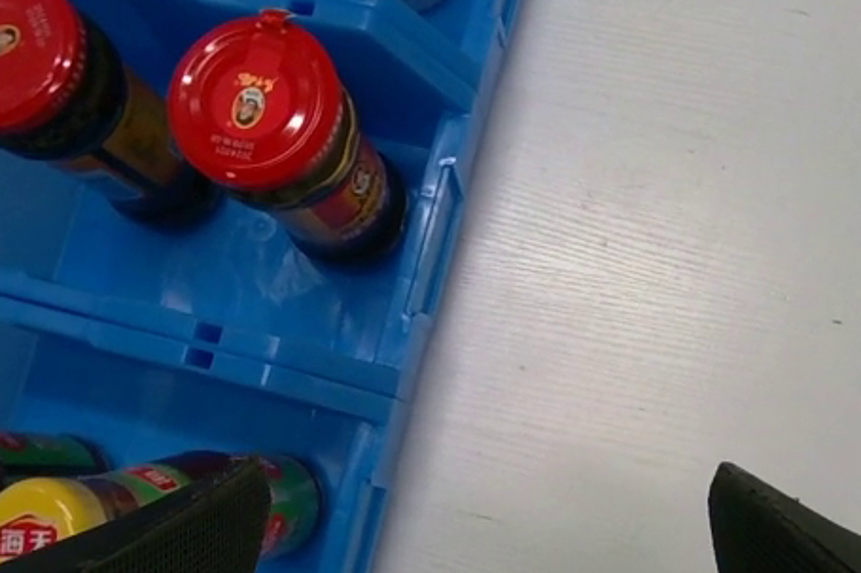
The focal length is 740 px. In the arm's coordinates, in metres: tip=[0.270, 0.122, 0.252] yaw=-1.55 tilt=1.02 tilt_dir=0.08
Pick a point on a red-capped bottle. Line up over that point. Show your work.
Red-capped bottle: pixel (14, 63)
Going straight down, the gripper lands at: (548, 485)
Error right in the picture ≈ -0.199 m
Error up in the picture ≈ 0.160 m
Picture right, in the arm's axes = (cos(yaw), sin(yaw)) = (cos(-1.55), sin(-1.55)) = (0.021, -1.000)
Picture up, in the arm's axes = (-sin(yaw), cos(yaw)) = (1.000, 0.021)
Move = error right * picture right + error up * picture up = -0.199 * (0.021, -1.000) + 0.160 * (1.000, 0.021) = (0.156, 0.202) m
Target = tip + move = (0.270, 0.122) + (0.156, 0.202) = (0.426, 0.324) m
Length of the move = sqrt(0.156^2 + 0.202^2) = 0.255 m
Lined up to begin with (within 0.02 m)? 0.255 >= 0.02, so no
